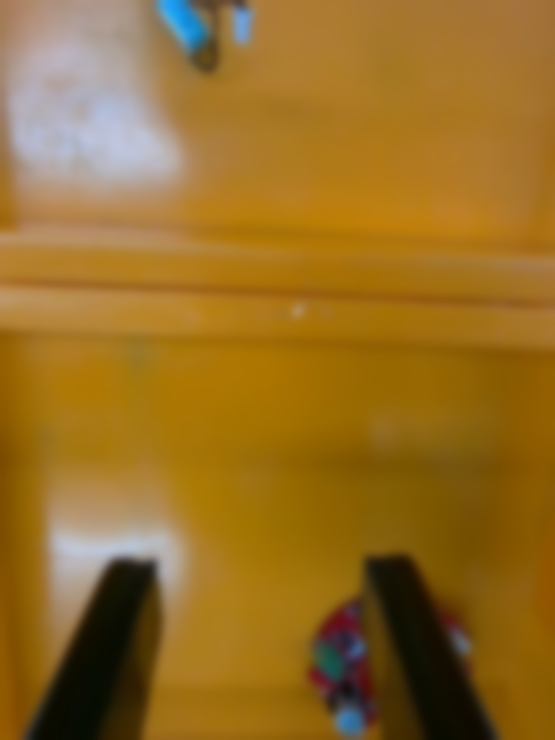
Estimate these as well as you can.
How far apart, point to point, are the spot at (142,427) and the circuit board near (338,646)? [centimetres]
17.2 cm.

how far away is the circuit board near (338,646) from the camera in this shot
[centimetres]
26.2 cm.

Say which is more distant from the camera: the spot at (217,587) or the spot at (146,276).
The spot at (217,587).

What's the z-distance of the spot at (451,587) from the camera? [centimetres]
26.6 cm.

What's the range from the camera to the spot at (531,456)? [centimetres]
24.5 cm.

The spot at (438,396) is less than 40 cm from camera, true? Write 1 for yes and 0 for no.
1

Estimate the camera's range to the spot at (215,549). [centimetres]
25.1 cm.

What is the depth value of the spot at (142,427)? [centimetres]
23.0 cm.

